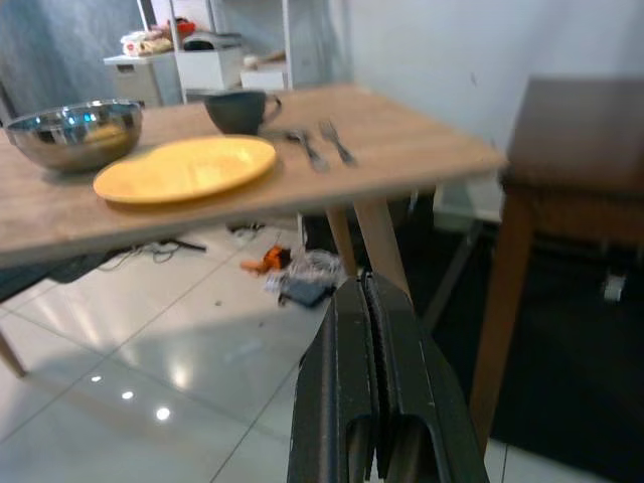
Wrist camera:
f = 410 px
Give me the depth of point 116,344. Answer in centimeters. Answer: 116.7
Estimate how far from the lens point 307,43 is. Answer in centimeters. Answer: 135.0
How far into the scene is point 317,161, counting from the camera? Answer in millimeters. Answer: 485
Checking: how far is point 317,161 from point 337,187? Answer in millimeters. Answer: 80
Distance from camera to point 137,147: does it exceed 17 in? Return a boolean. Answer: True
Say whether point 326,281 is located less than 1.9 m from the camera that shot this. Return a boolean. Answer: True
